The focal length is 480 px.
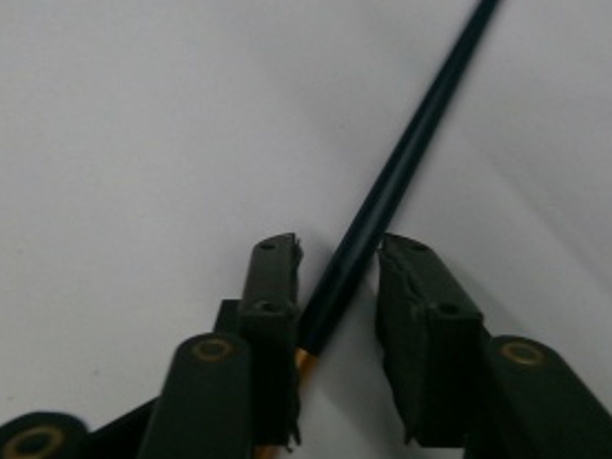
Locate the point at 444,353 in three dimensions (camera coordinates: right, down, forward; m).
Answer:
(0.020, 0.018, 0.069)

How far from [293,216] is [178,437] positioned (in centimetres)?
7.3

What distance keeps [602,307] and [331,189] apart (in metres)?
0.067

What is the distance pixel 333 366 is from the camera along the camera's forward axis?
0.109 metres

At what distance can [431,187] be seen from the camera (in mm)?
119

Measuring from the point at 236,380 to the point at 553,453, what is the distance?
0.036 metres

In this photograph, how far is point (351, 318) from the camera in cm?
11.2

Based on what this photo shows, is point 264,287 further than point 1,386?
No

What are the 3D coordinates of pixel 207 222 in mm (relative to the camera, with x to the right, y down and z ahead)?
(-25, -2, 119)

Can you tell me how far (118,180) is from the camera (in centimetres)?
12.3

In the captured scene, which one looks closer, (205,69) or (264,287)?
(264,287)

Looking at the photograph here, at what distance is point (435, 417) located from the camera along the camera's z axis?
7.2 cm

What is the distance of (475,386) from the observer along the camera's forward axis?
69mm

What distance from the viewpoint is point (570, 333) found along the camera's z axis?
0.109 m

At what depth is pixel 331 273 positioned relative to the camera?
11.4 centimetres

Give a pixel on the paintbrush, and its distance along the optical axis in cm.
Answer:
(398, 180), 11.8 cm

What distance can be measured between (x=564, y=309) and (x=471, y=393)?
53mm
